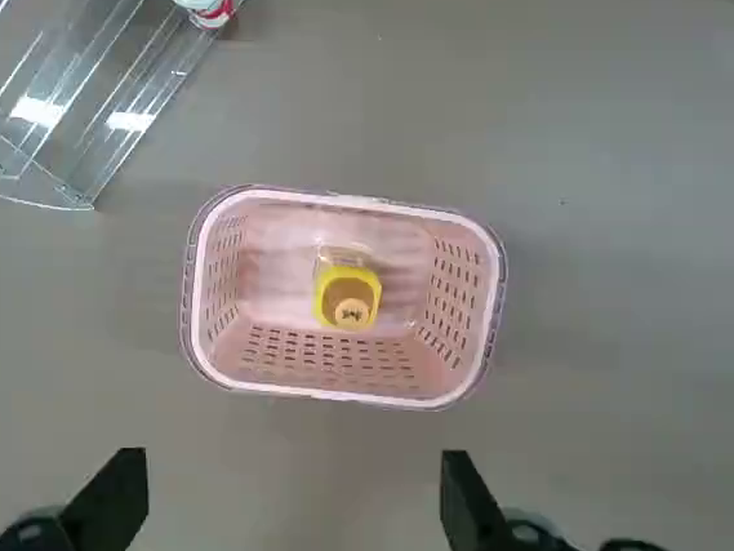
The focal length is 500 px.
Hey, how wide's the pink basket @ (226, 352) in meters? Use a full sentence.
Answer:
The breadth of the pink basket @ (226, 352) is about 0.199 meters.
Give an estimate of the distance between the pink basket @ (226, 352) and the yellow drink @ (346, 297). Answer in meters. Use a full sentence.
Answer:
As the crow flies, the pink basket @ (226, 352) to the yellow drink @ (346, 297) is 0.152 meters.
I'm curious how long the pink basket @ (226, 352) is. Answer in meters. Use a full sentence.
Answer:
Lengthwise, the pink basket @ (226, 352) comes in at around 0.300 meters.
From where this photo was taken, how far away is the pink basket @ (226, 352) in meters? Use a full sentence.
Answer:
The pink basket @ (226, 352) has a depth from the camera of 0.526 meters.
